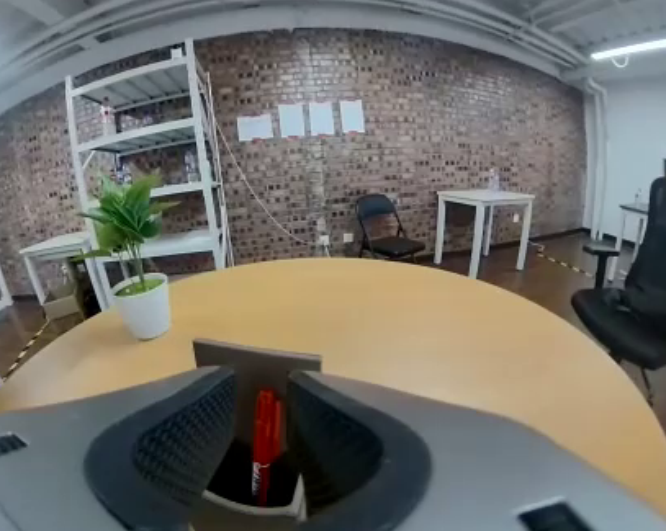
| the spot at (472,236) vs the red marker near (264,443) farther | the spot at (472,236) |
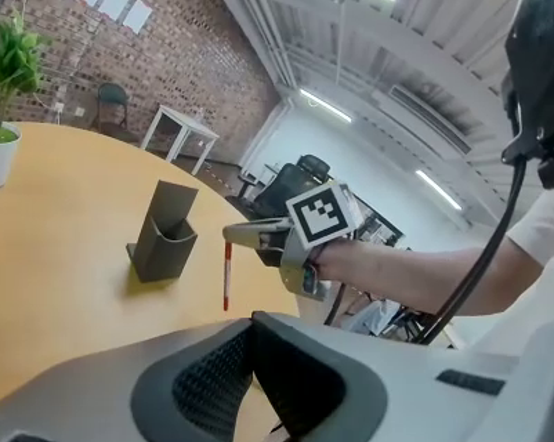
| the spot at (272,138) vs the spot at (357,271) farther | the spot at (272,138) |
